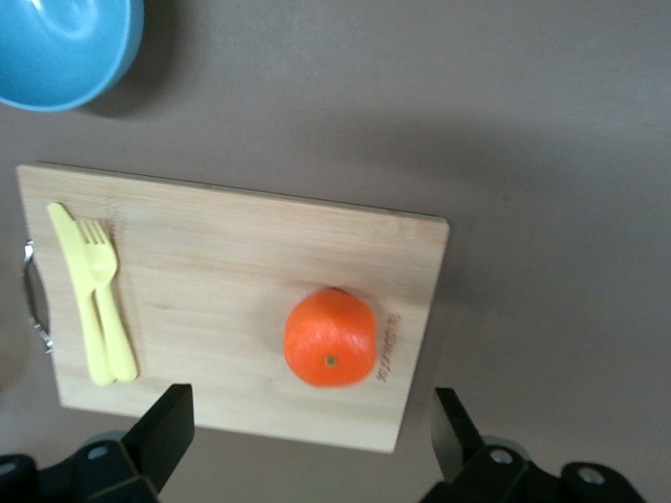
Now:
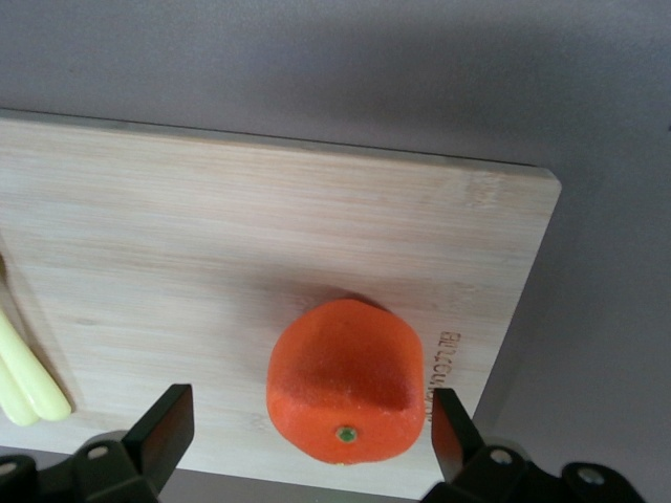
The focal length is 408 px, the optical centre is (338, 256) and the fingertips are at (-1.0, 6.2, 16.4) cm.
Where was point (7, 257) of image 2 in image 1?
[123, 261]
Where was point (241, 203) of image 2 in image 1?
[273, 232]
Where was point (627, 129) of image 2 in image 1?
[483, 197]
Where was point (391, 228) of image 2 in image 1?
[358, 248]
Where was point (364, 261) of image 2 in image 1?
[342, 268]
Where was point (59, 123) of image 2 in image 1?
[175, 184]
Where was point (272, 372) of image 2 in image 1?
[288, 327]
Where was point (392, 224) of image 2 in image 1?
[358, 246]
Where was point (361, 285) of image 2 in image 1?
[340, 283]
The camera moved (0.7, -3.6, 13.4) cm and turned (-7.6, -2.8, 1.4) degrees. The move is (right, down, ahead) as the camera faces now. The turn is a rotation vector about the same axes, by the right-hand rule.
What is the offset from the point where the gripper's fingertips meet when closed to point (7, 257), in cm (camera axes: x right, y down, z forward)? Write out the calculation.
Same point in image 1: (123, 261)
Lens distortion: small
Without the rotation = (123, 261) rotated by (7.6, 2.8, -1.4) degrees = (146, 212)
Parallax in x = 146 - 7 = 139 px
Pixels from centre = 146 - 338 = -192 px
Depth = (focal length * move right - pixels from centre * move ahead) / parallax = (408 * 0.7 - (-192) * 13.4) / 139 = (285.6 - (-2572.8)) / 139 = 2858.4 / 139 = 20.6 cm
Right of the camera: about -16.9 cm
Down from the camera: about 0.1 cm
Offset = (right, down, depth) - fingertips = (-16.9, 0.1, 20.6) - (-1.0, 6.2, 16.4) = (-15.9, -6.1, 4.2) cm
Would the fingertips close on that exact spot? no
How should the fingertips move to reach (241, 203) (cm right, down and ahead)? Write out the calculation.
Same point in image 1: (273, 232)
Lens distortion: small
Without the rotation = (273, 232) rotated by (7.6, 2.8, -1.4) degrees = (291, 179)
Parallax in x = 291 - 241 = 50 px
Pixels from centre = 291 - 338 = -47 px
Depth = (focal length * move right - pixels from centre * move ahead) / parallax = (408 * 0.7 - (-47) * 13.4) / 50 = (285.6 - (-629.8)) / 50 = 915.4 / 50 = 18.3 cm
Right of the camera = (x - centre x) * depth / focal length = (241 - 338) * 18.3 / 408 = -4.4 cm
Down from the camera = (y - centre y) * depth / focal length = (203 - 256) * 18.3 / 408 = -2.4 cm
Offset = (right, down, depth) - fingertips = (-4.4, -2.4, 18.3) - (-1.0, 6.2, 16.4) = (-3.4, -8.6, 1.9) cm
Would the fingertips close on that exact spot? no
